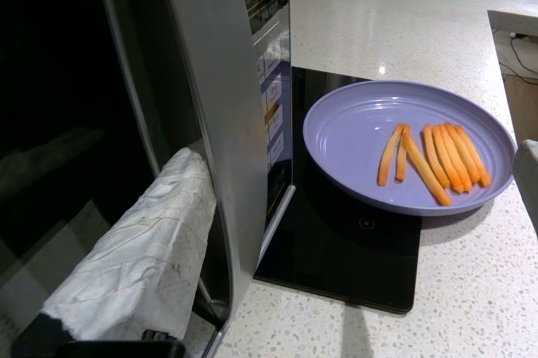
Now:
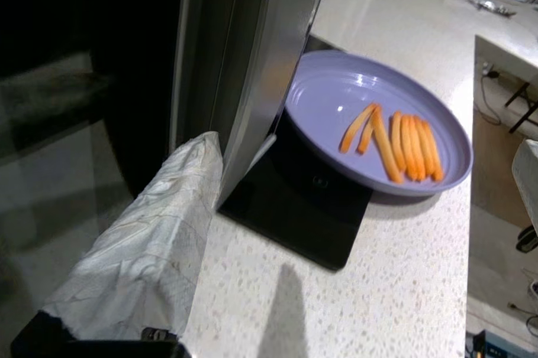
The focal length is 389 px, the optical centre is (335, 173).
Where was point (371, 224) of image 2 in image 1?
[430, 251]
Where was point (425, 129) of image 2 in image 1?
[459, 134]
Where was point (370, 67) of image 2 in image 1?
[387, 87]
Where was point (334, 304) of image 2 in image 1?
[412, 348]
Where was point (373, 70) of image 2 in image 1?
[391, 90]
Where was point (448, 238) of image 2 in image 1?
[514, 243]
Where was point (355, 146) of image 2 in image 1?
[392, 175]
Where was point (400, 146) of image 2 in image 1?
[438, 161]
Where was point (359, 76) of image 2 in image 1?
[378, 101]
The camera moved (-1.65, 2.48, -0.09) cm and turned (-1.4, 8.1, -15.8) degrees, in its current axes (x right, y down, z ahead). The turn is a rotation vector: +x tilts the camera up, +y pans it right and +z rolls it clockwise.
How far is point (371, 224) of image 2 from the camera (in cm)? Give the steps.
Same point in image 1: (430, 251)
Lens distortion: small
Corrected for the turn = (430, 251) rotated by (1.4, -8.1, 15.8) degrees = (351, 255)
Shift in y = 255 - 224 = 31 px
Pixels from centre = 255 - 173 = 82 px
Depth = (focal length · move down - pixels from centre · move ahead) / shift = (389 · 2.48 - 82 · (-0.09)) / 31 = (964.72 - (-7.38)) / 31 = 972.1 / 31 = 31.4 cm
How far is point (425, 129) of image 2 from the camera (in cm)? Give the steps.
Same point in image 1: (459, 134)
Lens distortion: small
Corrected for the turn = (459, 134) rotated by (1.4, -8.1, 15.8) degrees = (408, 153)
Shift in y = 153 - 129 = 24 px
Pixels from centre = 153 - 173 = -20 px
Depth = (focal length · move down - pixels from centre · move ahead) / shift = (389 · 2.48 - (-20) · (-0.09)) / 24 = (964.72 - 1.8) / 24 = 962.92 / 24 = 40.1 cm
